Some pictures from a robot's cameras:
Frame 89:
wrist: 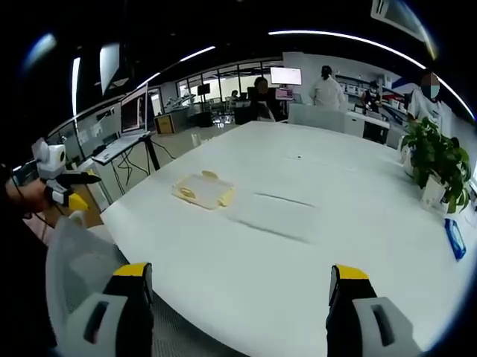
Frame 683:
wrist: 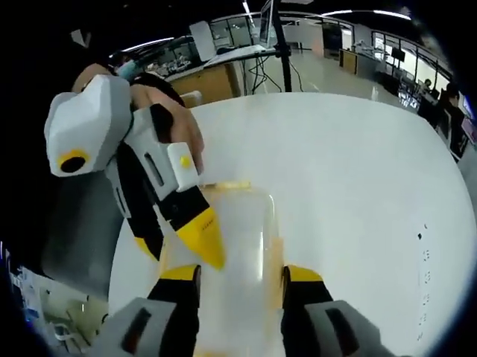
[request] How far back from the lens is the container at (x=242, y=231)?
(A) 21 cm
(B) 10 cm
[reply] A
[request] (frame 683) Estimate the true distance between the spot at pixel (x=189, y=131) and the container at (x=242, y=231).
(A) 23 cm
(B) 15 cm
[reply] B
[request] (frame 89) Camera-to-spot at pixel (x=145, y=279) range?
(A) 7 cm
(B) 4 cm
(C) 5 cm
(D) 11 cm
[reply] A
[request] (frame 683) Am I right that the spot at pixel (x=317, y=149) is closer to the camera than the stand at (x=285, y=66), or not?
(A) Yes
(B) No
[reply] A
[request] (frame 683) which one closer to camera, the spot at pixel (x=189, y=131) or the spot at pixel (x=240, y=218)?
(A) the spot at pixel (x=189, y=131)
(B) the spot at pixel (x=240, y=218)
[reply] A
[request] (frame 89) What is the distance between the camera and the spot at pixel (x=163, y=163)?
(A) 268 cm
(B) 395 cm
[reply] A
